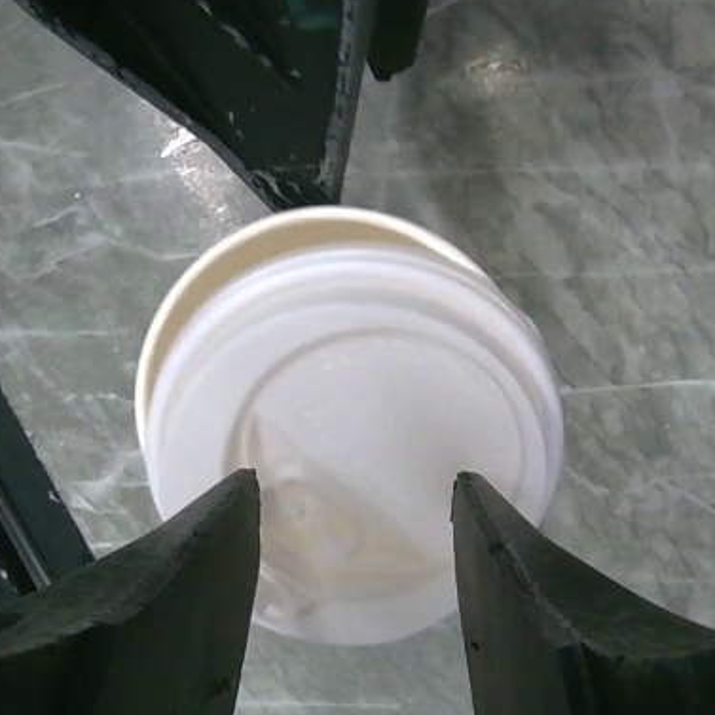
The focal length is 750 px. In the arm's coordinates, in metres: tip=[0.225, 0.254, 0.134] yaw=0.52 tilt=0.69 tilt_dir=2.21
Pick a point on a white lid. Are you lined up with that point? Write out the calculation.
White lid: pixel (355, 372)
Going straight down, the gripper lands at: (354, 485)
Error right in the picture ≈ 0.001 m
Error up in the picture ≈ 0.024 m
Picture right, in the arm's axes = (cos(yaw), sin(yaw)) = (cos(0.52), sin(0.52)) = (0.868, 0.497)
Picture up, in the arm's axes = (-sin(yaw), cos(yaw)) = (-0.497, 0.868)
Move = error right × picture right + error up × picture up = 0.001 × (0.868, 0.497) + 0.024 × (-0.497, 0.868) = (-0.011, 0.021) m
Goal = tip + move = (0.225, 0.254) + (-0.011, 0.021) = (0.214, 0.275) m
Distance to move = √((-0.011)² + 0.021²) = 0.024 m
Lined up (within 0.02 m)? 0.024 ≥ 0.02, so no
